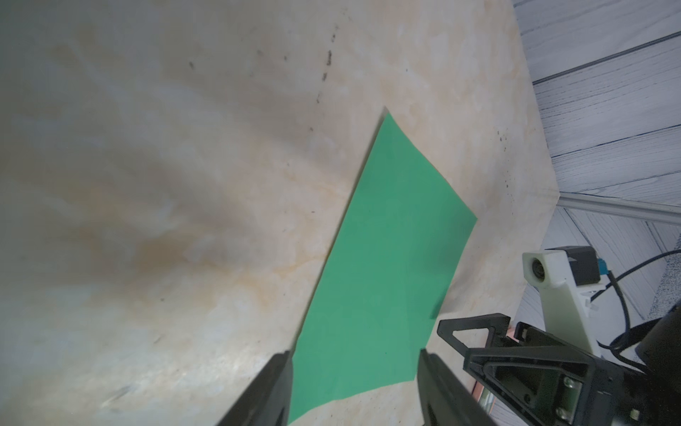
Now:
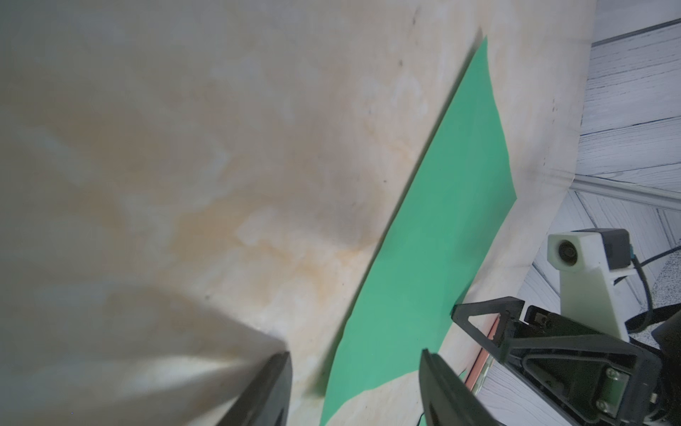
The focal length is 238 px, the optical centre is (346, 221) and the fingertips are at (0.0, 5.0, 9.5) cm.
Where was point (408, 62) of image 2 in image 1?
[318, 127]
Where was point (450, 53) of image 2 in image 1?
[360, 115]
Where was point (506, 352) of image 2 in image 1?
[468, 360]
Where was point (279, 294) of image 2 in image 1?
[222, 300]
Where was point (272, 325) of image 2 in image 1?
[219, 324]
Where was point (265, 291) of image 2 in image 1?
[210, 297]
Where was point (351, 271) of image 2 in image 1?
[291, 284]
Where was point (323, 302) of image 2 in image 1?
[265, 308]
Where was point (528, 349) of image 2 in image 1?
[488, 357]
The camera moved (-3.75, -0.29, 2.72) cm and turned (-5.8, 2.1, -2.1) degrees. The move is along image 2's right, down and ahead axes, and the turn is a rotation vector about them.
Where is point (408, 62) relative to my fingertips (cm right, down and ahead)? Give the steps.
In image 1: (318, 127)
Lens distortion: small
With the camera's turn undone = (318, 127) rotated by (5.8, -2.1, 2.1) degrees = (312, 96)
Parallax in x = 312 - 408 = -96 px
Pixels from centre = 312 - 346 = -34 px
Depth = (focal length * move right - pixels from centre * move ahead) / parallax = (238 * (-3.75) - (-34) * 2.72) / (-96) = (-892.5 - (-92.48)) / (-96) = -800.02 / (-96) = 8.3 cm
Right of the camera: about 2.2 cm
Down from the camera: about -5.2 cm
From the fingertips = (right, down, depth) - fingertips = (2.2, -5.2, 8.3) - (0.0, 5.0, 9.5) = (2.2, -10.2, -1.2) cm
Between the fingers? no
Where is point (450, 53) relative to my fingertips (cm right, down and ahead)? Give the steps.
In image 1: (360, 115)
Lens distortion: small
With the camera's turn undone = (360, 115) rotated by (5.8, -2.1, 2.1) degrees = (356, 85)
Parallax in x = 356 - 450 = -94 px
Pixels from centre = 356 - 346 = 10 px
Depth = (focal length * move right - pixels from centre * move ahead) / parallax = (238 * (-3.75) - 10 * 2.72) / (-94) = (-892.5 - 27.2) / (-94) = -919.7 / (-94) = 9.8 cm
Right of the camera: about 4.3 cm
Down from the camera: about -6.5 cm
From the fingertips = (right, down, depth) - fingertips = (4.3, -6.5, 9.8) - (0.0, 5.0, 9.5) = (4.3, -11.5, 0.3) cm
Between the fingers? no
